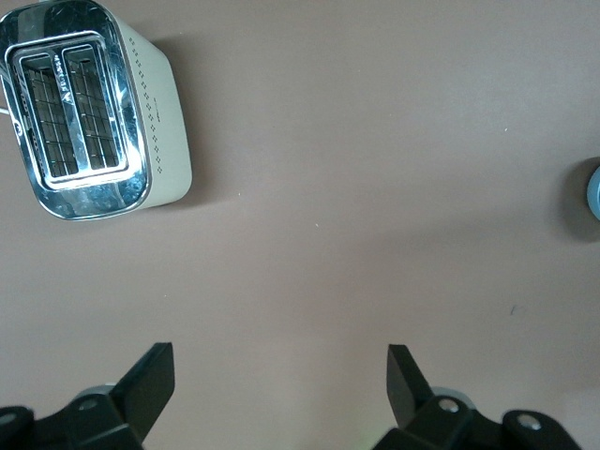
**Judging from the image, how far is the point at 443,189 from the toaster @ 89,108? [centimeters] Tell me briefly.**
I get 53 centimeters.

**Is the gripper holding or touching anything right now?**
No, the gripper is open and there is nothing between its fingers.

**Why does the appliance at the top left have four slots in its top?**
It actually has two slots, not four.

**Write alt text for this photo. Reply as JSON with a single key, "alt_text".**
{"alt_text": "Overhead view of a toaster on a plain greyish surface, with a blue object partly in view at the right edge and two black gripper fingers at the bottom."}

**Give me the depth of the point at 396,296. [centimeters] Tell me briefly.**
Depth: 63 centimeters.

